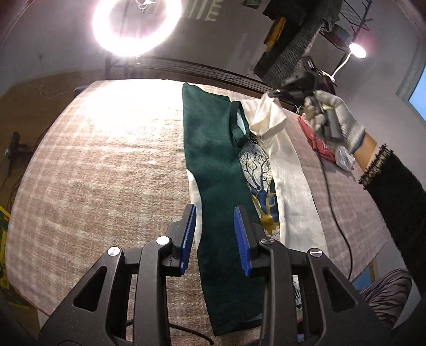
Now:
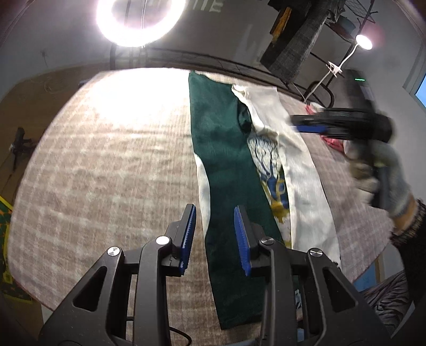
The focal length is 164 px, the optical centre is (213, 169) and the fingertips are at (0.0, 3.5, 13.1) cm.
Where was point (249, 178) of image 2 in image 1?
[240, 193]
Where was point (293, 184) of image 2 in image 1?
[283, 196]
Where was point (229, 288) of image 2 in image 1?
[222, 296]
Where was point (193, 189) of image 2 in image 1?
[185, 203]
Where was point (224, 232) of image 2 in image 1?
[215, 244]
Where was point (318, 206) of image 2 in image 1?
[308, 216]
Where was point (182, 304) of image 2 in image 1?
[176, 312]
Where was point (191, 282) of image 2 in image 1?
[185, 291]
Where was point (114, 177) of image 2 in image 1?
[109, 190]
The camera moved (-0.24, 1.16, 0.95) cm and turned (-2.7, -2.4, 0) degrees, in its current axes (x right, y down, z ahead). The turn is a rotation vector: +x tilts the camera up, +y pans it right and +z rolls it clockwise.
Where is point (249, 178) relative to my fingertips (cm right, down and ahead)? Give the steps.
Same point in image 1: (240, 193)
Lens distortion: small
Corrected for the turn = (240, 193) rotated by (2.7, 2.4, 0) degrees = (247, 185)
Shift in y = 185 - 178 = 7 px, too small to triangulate
Estimated depth: about 26.8 cm
Right of the camera: about 6.1 cm
Down from the camera: about 1.6 cm
From the fingertips = (right, down, depth) - fingertips = (6.1, 1.6, 26.8) - (0.0, 3.5, 13.1) = (6.1, -1.9, 13.7) cm
Between the fingers? no
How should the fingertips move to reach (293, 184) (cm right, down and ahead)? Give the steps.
Same point in image 1: (283, 196)
Lens distortion: small
Corrected for the turn = (283, 196) rotated by (2.7, 2.4, 0) degrees = (291, 189)
Shift in y = 189 - 184 = 5 px, too small to triangulate
Estimated depth: about 28.8 cm
Right of the camera: about 15.4 cm
Down from the camera: about 2.9 cm
From the fingertips = (right, down, depth) - fingertips = (15.4, 2.9, 28.8) - (0.0, 3.5, 13.1) = (15.4, -0.6, 15.7) cm
Between the fingers? no
